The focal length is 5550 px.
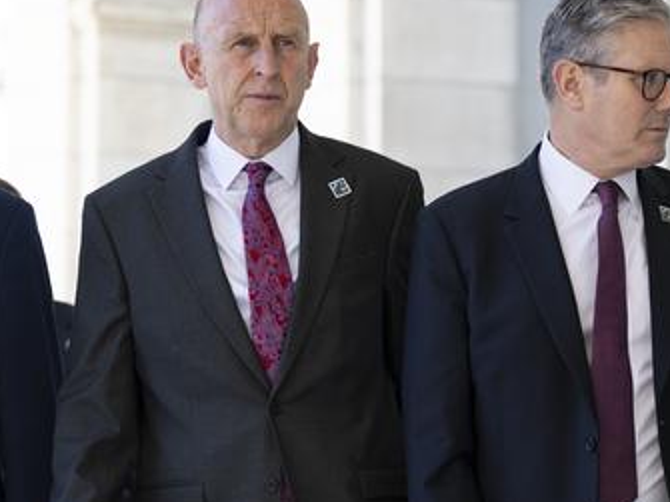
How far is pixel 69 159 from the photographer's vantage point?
46.3 meters

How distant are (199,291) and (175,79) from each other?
34.3 meters

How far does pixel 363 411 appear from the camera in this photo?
36.5ft

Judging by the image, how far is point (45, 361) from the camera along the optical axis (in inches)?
449

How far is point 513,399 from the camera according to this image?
10.6m

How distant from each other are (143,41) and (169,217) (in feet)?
113

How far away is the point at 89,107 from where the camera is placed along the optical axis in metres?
45.5

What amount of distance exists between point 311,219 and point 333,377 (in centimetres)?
37

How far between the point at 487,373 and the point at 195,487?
27.3 inches

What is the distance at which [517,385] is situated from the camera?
10.6m

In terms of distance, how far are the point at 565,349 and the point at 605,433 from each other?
0.18 m

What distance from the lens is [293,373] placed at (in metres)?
11.0

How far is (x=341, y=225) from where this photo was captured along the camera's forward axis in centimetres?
1130

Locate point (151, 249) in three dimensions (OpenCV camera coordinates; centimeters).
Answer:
(-37, 0, 1124)

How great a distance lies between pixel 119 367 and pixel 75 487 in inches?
15.9

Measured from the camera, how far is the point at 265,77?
11.3m

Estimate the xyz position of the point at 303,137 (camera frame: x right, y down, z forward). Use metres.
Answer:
(-0.07, -0.24, 11.50)

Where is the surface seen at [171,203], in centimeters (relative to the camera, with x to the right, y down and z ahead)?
(-33, -10, 1128)
